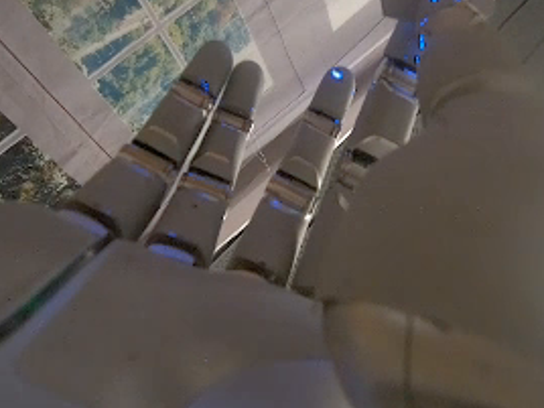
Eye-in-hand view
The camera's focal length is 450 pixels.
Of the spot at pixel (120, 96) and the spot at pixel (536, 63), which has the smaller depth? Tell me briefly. The spot at pixel (120, 96) is in front.
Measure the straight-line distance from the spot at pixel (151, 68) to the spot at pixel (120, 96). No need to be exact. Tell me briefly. About 56 mm, straight-line.
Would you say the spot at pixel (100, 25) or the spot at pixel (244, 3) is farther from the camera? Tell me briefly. I think the spot at pixel (244, 3).
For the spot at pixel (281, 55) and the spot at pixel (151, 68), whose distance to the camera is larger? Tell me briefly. The spot at pixel (281, 55) lies farther out.
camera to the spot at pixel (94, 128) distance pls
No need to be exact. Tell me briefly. Roughly 653 mm from the viewpoint.
